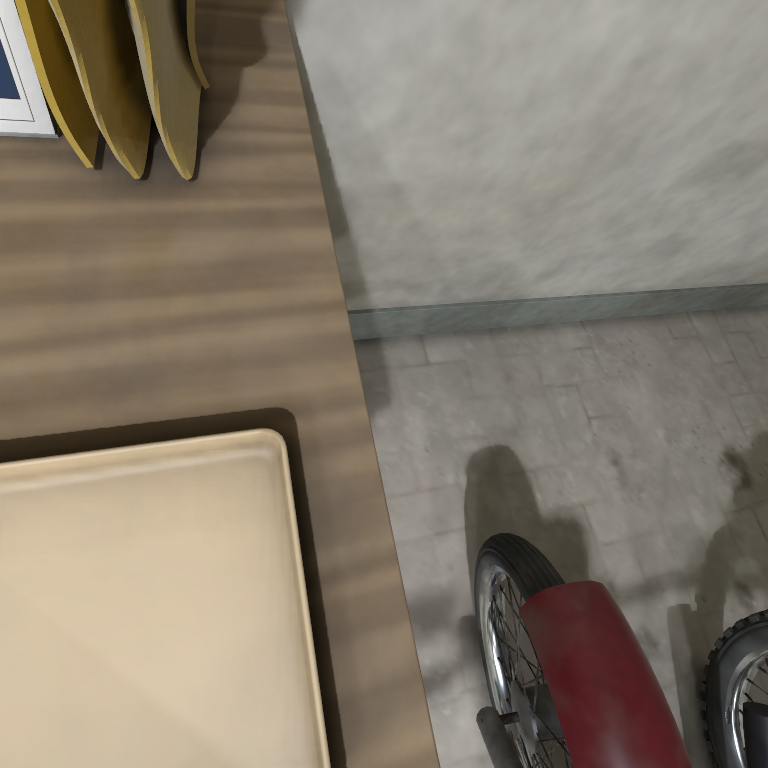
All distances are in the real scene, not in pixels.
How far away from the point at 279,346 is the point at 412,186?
553 millimetres

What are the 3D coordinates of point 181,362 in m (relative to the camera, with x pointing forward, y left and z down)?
(0.270, 0.121, -0.013)

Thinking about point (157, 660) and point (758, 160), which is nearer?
point (157, 660)

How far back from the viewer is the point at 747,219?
1064 mm

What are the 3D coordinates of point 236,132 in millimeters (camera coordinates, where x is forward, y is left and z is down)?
(345, 112, -191)

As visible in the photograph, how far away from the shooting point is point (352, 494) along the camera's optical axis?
265 mm

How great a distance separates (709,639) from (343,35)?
1.470m

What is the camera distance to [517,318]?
1297 millimetres

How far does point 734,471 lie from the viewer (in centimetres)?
133.7

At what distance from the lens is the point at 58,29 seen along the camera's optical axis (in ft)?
0.860

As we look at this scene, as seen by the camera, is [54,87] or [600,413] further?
[600,413]

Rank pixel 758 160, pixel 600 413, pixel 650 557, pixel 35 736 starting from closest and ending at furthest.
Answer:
pixel 35 736 → pixel 758 160 → pixel 650 557 → pixel 600 413

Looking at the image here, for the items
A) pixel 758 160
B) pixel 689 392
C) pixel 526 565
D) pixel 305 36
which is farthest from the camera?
pixel 689 392

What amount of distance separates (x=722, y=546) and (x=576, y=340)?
68.1cm

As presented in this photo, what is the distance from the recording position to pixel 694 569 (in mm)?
1189

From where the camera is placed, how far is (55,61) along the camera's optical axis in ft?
0.847

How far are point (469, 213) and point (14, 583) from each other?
814 mm

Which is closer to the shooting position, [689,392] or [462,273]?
[462,273]

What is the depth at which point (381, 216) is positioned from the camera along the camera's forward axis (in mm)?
793

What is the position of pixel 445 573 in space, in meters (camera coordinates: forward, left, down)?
(1.041, -0.141, 0.435)

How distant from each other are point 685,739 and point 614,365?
3.056 feet

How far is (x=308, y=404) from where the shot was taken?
27.9cm

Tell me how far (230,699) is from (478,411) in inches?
41.63
